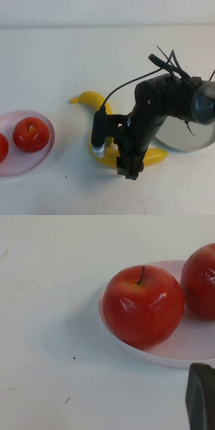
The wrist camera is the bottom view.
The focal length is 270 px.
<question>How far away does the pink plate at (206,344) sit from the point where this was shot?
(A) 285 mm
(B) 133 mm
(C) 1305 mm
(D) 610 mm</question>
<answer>A</answer>
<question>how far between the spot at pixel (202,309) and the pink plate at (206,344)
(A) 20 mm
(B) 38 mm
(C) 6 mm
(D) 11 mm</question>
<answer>B</answer>
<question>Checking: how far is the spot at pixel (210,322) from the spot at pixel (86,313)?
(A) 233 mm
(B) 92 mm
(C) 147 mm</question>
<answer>C</answer>
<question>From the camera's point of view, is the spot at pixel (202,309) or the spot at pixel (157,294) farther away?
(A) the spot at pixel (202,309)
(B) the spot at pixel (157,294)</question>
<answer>A</answer>
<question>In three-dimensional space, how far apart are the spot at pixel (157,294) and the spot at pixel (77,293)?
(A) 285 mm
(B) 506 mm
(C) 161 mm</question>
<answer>C</answer>
